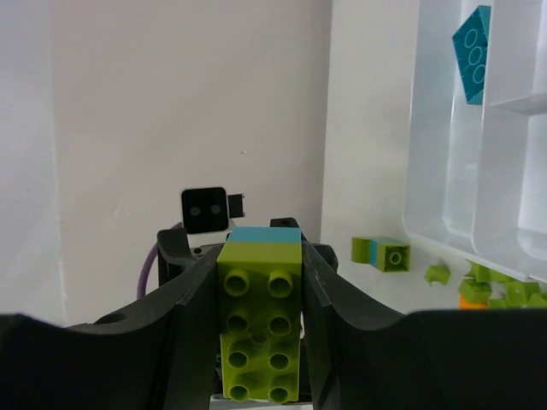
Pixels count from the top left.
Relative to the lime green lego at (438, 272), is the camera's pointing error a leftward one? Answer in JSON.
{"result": "yes"}
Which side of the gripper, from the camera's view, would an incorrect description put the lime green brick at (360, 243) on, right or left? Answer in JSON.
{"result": "left"}
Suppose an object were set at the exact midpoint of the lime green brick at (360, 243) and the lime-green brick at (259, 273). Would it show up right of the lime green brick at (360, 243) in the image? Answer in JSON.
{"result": "no"}
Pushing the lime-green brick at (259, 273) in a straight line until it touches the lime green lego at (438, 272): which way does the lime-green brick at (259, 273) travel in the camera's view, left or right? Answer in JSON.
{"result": "right"}
